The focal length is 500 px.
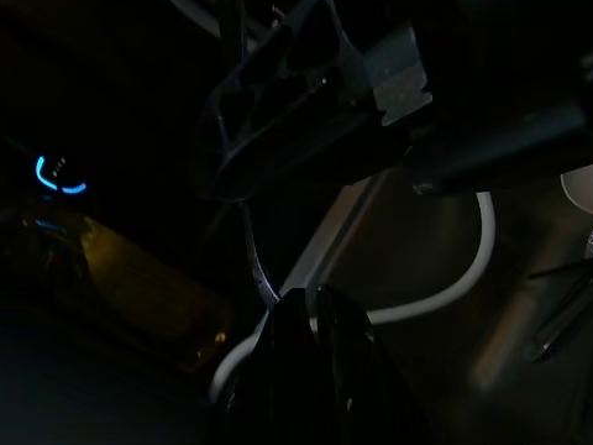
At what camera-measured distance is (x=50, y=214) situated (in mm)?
415

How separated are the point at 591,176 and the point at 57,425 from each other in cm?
47.2

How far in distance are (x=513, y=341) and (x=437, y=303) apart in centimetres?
9.6

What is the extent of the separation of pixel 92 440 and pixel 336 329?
273 millimetres

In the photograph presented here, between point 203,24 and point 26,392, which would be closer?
point 26,392

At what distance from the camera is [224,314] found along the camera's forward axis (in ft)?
1.47

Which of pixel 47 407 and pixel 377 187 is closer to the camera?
pixel 47 407

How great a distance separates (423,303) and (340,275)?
0.234ft

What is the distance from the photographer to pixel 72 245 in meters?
0.43

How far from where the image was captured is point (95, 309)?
438mm

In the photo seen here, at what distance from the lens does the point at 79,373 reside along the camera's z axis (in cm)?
30.6

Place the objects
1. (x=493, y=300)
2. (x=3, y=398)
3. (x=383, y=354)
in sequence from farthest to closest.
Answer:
(x=493, y=300) → (x=3, y=398) → (x=383, y=354)

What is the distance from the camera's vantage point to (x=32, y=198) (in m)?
0.41

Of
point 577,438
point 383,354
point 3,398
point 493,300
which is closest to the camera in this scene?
point 383,354

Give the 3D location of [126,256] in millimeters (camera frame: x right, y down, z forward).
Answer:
(-153, 31, 434)

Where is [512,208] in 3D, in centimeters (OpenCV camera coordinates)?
(19.8, -1.3, 46.1)

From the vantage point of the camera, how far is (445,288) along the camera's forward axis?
1.451ft

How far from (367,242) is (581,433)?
0.21 metres

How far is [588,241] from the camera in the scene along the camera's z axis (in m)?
0.44

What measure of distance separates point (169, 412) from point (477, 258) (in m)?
0.28

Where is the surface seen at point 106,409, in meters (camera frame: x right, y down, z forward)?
(-0.122, 0.121, 0.305)

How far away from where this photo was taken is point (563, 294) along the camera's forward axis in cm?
43.8

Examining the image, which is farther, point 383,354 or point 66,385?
point 66,385
